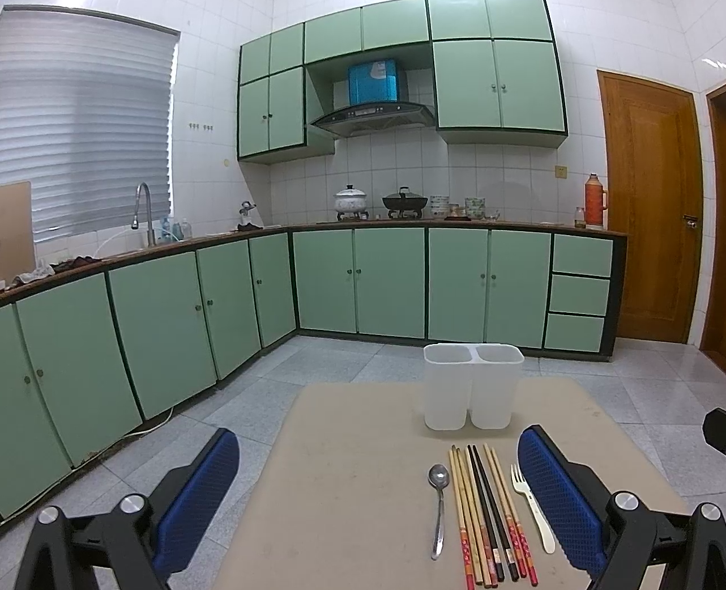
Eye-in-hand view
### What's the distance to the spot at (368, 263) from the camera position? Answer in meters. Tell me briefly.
Roughly 2.17 metres from the viewpoint.

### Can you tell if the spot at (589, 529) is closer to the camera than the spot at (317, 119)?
Yes

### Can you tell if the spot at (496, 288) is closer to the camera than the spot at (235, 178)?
Yes

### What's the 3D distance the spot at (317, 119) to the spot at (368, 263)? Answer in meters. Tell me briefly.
I get 1.07 metres.

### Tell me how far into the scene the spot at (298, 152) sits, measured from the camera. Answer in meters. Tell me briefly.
Roughly 2.50 metres from the viewpoint.

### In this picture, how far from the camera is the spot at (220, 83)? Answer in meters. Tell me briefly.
I'd say 2.16 metres.

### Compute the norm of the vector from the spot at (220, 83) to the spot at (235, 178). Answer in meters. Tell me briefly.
I get 0.80 metres.

